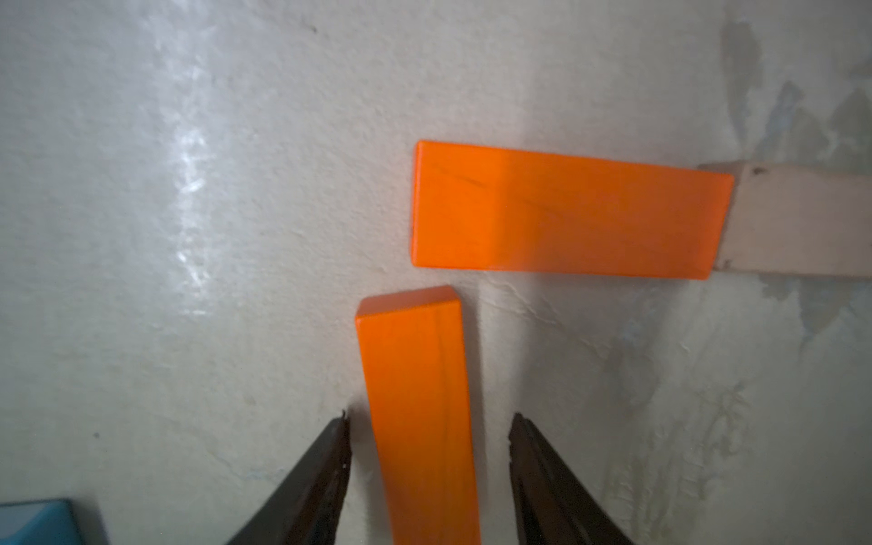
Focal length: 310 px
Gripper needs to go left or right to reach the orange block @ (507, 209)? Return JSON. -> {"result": "right"}
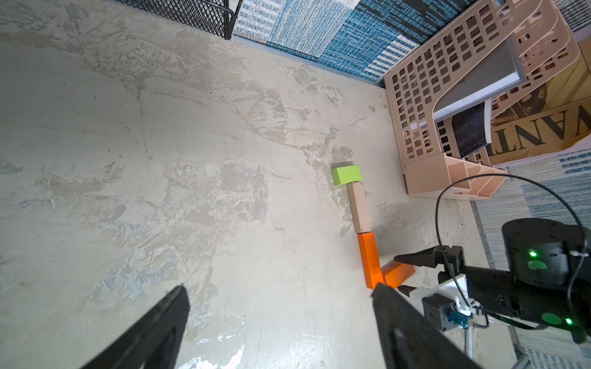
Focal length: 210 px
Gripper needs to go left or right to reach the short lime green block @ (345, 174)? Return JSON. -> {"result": "right"}
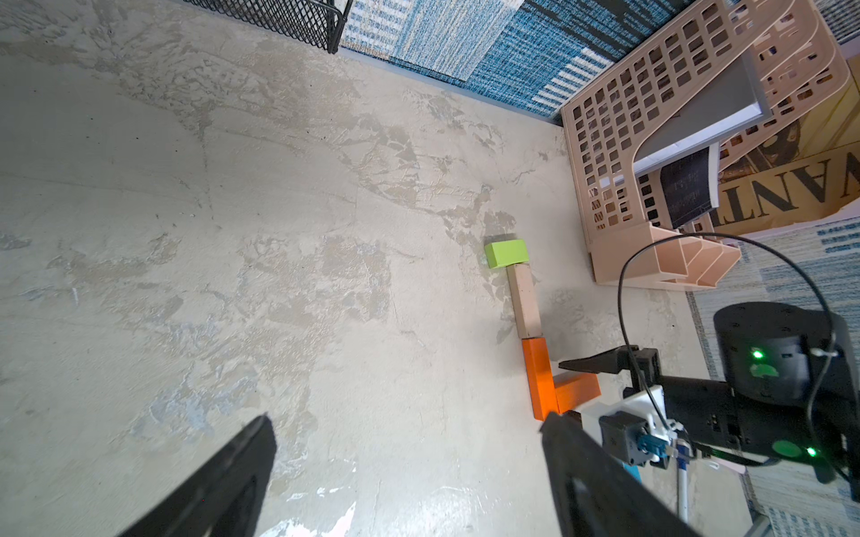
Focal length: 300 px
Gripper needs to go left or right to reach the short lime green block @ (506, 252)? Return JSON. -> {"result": "right"}
